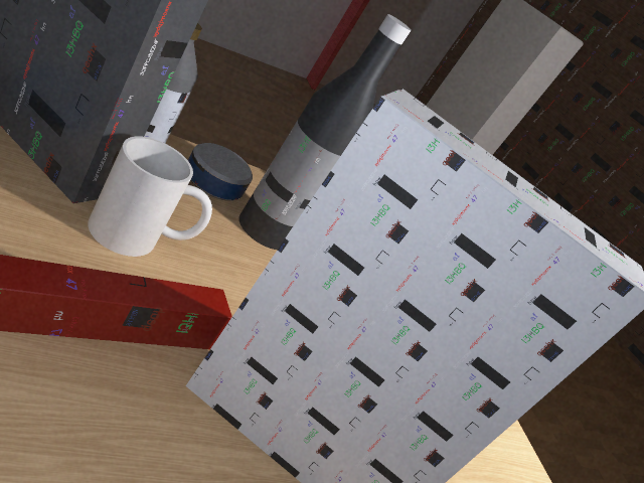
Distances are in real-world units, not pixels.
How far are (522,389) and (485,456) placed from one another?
29.9 cm

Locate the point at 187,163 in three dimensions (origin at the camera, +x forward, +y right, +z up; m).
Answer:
(0.591, -0.134, 0.078)

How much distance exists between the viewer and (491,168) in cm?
37.9

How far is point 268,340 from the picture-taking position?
0.458m

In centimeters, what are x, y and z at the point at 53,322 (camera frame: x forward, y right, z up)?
(46.0, -20.8, -6.3)

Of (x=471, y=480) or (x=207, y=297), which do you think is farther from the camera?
(x=471, y=480)

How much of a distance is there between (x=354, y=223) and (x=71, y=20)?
354 mm

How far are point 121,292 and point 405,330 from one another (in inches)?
9.11

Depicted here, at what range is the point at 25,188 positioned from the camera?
1.911 feet

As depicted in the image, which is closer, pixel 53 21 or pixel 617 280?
pixel 617 280

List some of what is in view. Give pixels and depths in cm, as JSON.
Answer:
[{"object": "mug", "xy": [144, 198], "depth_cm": 55.1}, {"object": "can", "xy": [219, 171], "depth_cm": 74.7}, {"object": "box", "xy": [414, 310], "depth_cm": 40.7}]

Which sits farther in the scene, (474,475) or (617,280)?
(474,475)

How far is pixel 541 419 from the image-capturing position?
2.163m

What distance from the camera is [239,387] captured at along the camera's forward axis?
48.3 centimetres

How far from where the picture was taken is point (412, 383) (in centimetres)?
42.6

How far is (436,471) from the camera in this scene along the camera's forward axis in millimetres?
443

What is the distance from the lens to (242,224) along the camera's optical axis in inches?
29.30

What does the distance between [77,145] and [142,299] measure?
0.194 meters
